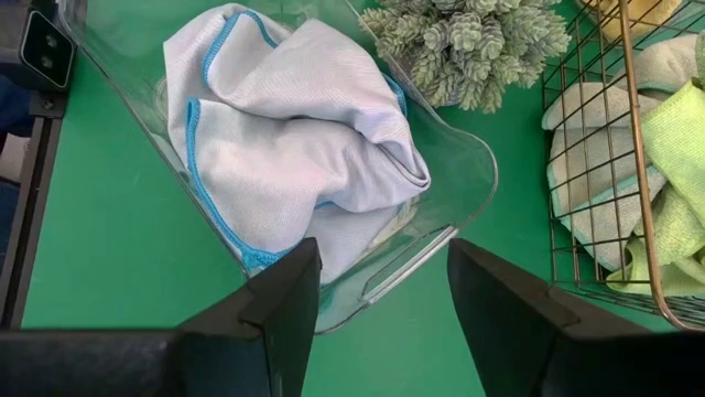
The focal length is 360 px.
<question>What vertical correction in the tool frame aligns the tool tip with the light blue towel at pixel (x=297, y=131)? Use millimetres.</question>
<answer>Up by 11 millimeters.</answer>
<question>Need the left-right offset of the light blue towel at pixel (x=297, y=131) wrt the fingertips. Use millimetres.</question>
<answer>Left by 50 millimeters.</answer>
